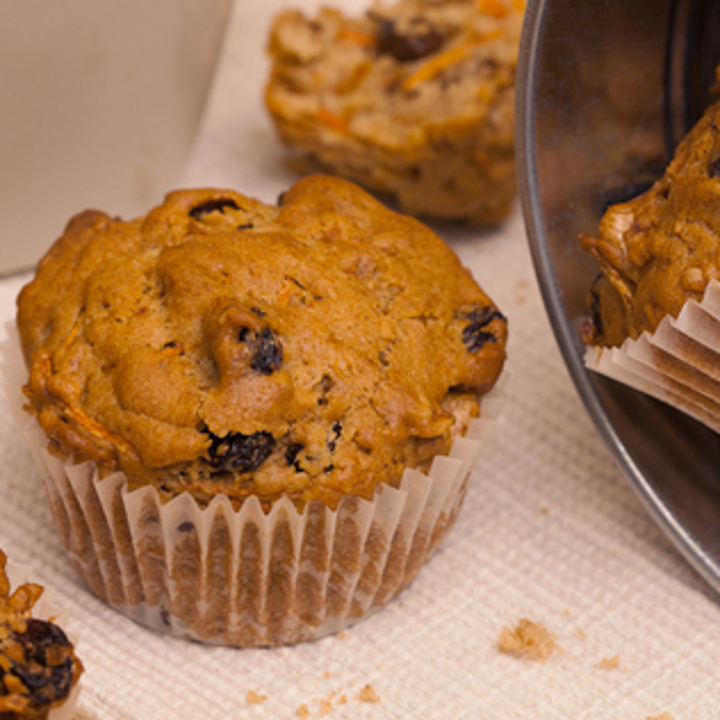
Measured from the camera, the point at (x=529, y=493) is 35.6 centimeters away.
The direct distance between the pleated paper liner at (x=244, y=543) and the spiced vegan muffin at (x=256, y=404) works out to 2.3 centimeters.
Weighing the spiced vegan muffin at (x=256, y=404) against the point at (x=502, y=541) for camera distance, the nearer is the spiced vegan muffin at (x=256, y=404).
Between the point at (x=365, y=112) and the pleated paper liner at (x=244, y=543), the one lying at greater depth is the point at (x=365, y=112).
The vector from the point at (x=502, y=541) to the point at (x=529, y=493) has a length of 1.3 centimeters.
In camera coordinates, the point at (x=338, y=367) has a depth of 30.5 centimeters.
